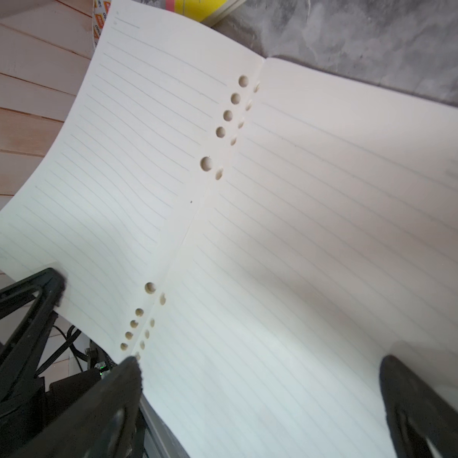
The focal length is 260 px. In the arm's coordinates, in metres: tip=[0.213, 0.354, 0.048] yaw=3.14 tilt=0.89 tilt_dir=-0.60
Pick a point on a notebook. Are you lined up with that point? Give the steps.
Notebook: at (281, 221)
Spot straight below the gripper: (312, 345)
Error right in the picture ~ -0.016 m
Error up in the picture ~ 0.053 m
Picture right, in the arm's axes = (cos(yaw), sin(yaw)) = (cos(3.14), sin(3.14)) = (-1.000, 0.002)
Picture up, in the arm's axes = (-sin(yaw), cos(yaw)) = (-0.002, -1.000)
Move = error right * picture right + error up * picture up = -0.016 * (-1.000, 0.002) + 0.053 * (-0.002, -1.000) = (0.016, -0.053) m
Goal = tip + move = (0.213, 0.354) + (0.016, -0.053) = (0.229, 0.301) m
Length of the move = sqrt(0.016**2 + (-0.053)**2) = 0.055 m
Lined up (within 0.02 m)? 0.055 >= 0.02, so no
